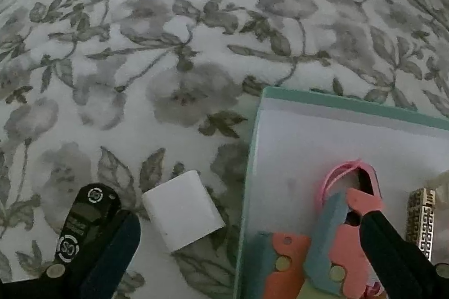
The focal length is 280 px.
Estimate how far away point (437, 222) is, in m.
0.19
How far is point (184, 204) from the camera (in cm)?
16.5
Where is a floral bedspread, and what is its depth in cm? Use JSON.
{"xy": [118, 63], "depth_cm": 21.8}
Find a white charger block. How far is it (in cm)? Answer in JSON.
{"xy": [180, 207], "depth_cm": 16.4}
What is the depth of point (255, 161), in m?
0.21
